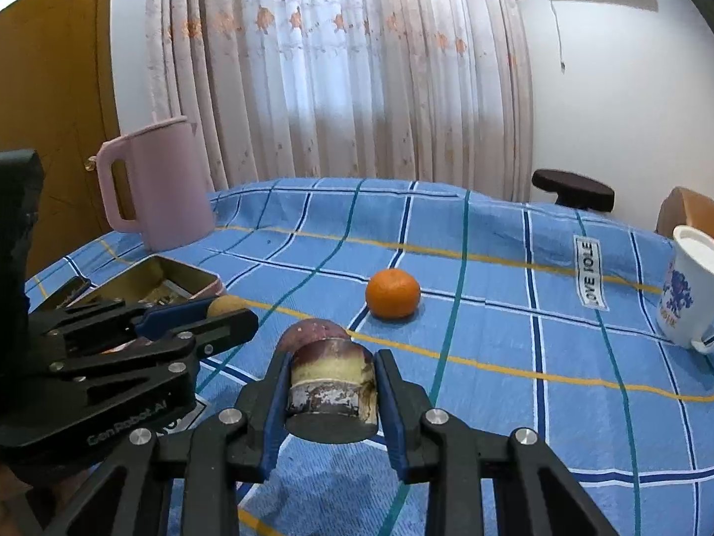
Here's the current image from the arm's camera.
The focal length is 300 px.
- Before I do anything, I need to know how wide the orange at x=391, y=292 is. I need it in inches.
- About 1.8 in
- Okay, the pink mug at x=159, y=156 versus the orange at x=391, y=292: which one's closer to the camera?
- The orange
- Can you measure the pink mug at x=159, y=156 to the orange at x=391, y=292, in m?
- About 0.408 m
